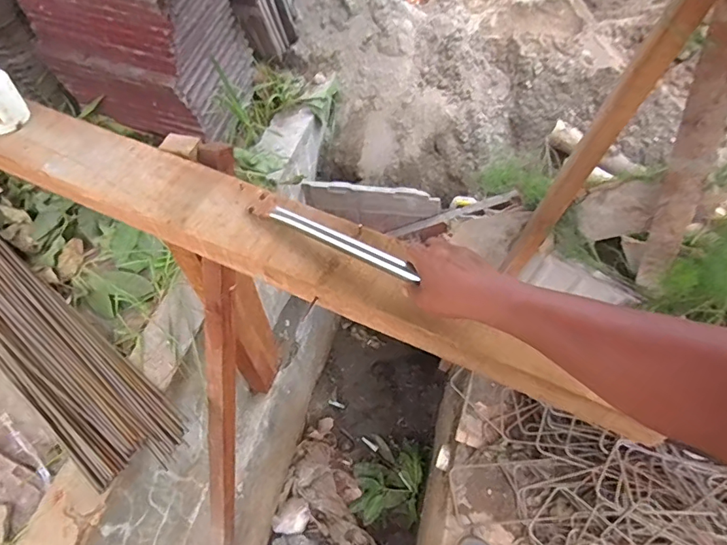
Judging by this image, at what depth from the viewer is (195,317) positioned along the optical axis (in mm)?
1050

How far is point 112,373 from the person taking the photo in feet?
3.18

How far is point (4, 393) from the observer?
98.5 centimetres

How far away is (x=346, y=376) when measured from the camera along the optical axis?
1954 mm

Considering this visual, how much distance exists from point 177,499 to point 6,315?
57.9cm

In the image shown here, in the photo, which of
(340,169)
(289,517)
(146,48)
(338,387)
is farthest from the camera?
(338,387)

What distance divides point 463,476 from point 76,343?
1015 millimetres

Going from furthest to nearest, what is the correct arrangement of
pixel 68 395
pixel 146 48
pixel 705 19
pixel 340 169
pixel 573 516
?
pixel 340 169 → pixel 573 516 → pixel 146 48 → pixel 68 395 → pixel 705 19

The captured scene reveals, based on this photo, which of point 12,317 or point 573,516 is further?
point 573,516

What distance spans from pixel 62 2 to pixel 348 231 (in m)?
0.89

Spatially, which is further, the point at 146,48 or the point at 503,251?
the point at 503,251

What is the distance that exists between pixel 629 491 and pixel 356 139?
46.63 inches

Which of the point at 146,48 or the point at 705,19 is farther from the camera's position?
the point at 146,48

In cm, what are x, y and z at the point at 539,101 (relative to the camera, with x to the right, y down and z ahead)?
(47.5, -46.3, 134.1)

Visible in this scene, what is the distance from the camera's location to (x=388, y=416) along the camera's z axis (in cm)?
190.7

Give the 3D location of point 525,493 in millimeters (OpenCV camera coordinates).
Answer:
(420, 573, 1285)

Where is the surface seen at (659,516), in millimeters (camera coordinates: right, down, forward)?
(686, 568, 1167)

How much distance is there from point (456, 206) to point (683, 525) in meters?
0.92

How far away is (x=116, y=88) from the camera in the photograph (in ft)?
3.92

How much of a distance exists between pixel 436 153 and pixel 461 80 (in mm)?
217

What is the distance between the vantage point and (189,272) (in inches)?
35.45

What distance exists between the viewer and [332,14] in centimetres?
147.1

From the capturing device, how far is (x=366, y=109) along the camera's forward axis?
4.810 ft
